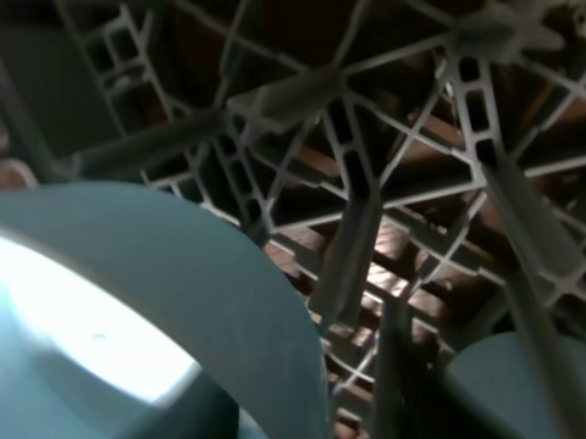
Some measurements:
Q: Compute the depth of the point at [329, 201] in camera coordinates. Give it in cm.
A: approx. 17.6 cm
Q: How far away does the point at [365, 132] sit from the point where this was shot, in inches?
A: approx. 6.2 in
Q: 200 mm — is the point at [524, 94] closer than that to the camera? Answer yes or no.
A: yes
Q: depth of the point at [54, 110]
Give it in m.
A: approx. 0.157 m
